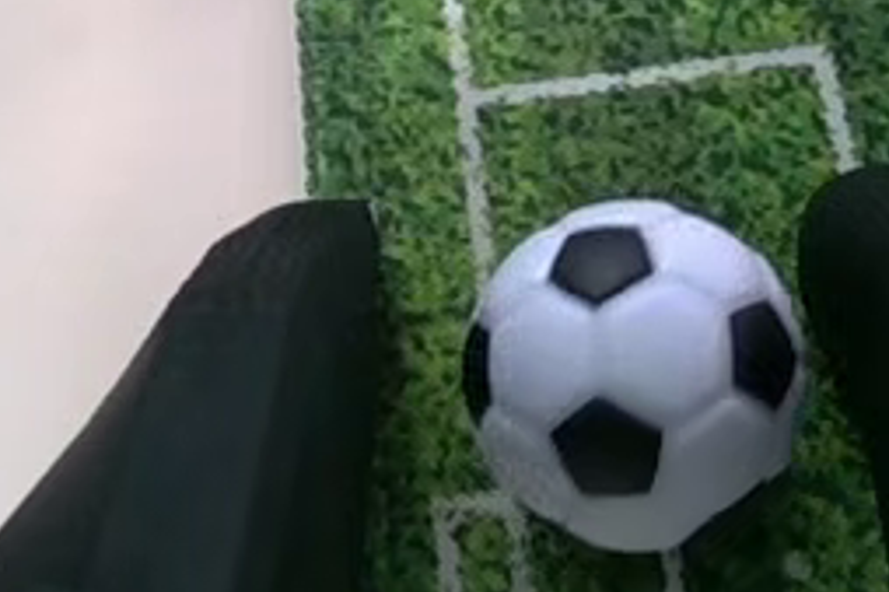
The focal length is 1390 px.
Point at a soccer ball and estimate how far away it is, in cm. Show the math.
Pixel: (631, 345)
Edge pixels: (490, 471), (770, 273)
Apparent size = sqrt((770 - 490)**2 + (471 - 273)**2) = 343 px
Real size ~ 2.1 cm
Distance = focal length * real size / apparent size = 1390 * 2.1 / 343 = 8.5 cm
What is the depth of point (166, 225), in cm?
11.0
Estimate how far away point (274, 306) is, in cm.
7.9
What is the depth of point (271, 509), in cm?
6.5
